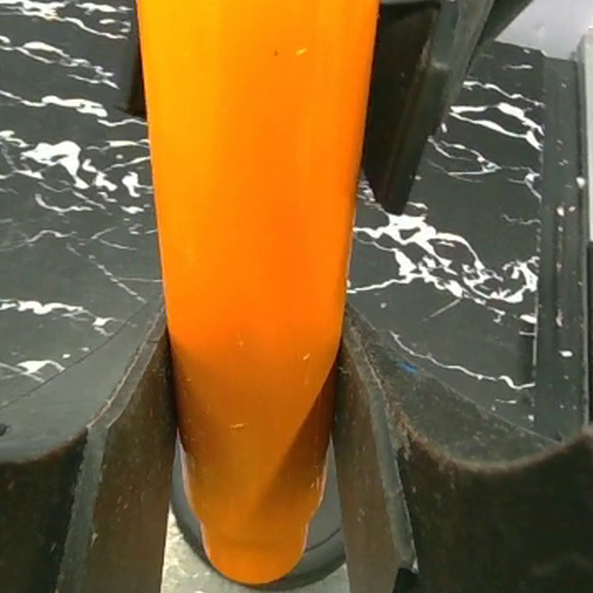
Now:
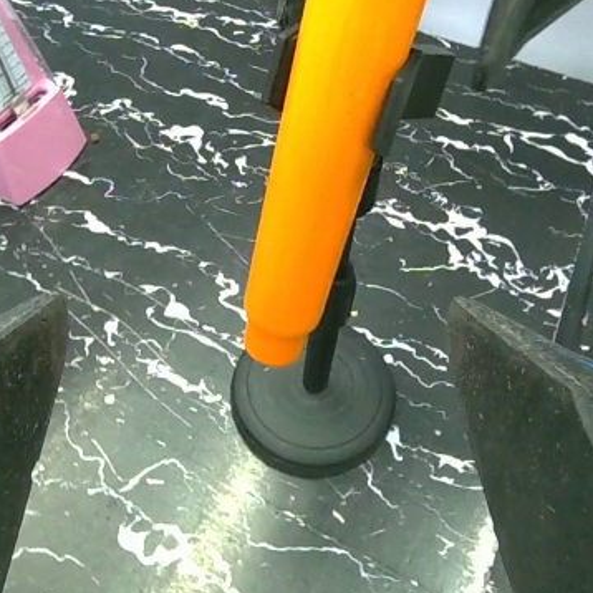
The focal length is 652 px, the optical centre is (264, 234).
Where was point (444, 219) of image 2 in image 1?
[385, 221]
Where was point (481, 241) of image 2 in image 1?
[431, 242]
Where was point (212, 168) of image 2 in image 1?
[96, 193]
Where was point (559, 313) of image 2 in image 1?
[534, 319]
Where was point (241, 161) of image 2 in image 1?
[130, 180]
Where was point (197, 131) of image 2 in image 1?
[71, 148]
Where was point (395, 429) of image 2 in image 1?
hidden
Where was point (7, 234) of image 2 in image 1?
out of view
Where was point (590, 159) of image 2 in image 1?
[529, 131]
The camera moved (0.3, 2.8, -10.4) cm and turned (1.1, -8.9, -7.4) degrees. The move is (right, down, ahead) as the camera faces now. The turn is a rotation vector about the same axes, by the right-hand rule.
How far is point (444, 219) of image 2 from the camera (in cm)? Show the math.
Match in image 1: (385, 221)
Lens distortion: small
With the camera's turn undone = (385, 221) rotated by (-1.1, 8.9, 7.4) degrees = (493, 256)
Shift in x = 493 - 444 = 49 px
Pixels from centre = 493 - 264 = 229 px
Depth = (focal length · move right - pixels from centre · move ahead) / shift = (652 · 0.3 - 229 · (-10.4)) / 49 = (195.6 - (-2381.6)) / 49 = 2577.2 / 49 = 52.6 cm
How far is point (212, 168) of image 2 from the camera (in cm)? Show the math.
Match in image 1: (96, 193)
Lens distortion: small
With the camera's turn undone = (96, 193) rotated by (-1.1, 8.9, 7.4) degrees = (206, 192)
Shift in y = 192 - 168 = 24 px
Pixels from centre = 192 - 234 = -42 px
Depth = (focal length · move down - pixels from centre · move ahead) / shift = (652 · 2.8 - (-42) · (-10.4)) / 24 = (1825.6 - 436.8) / 24 = 1388.8 / 24 = 57.9 cm
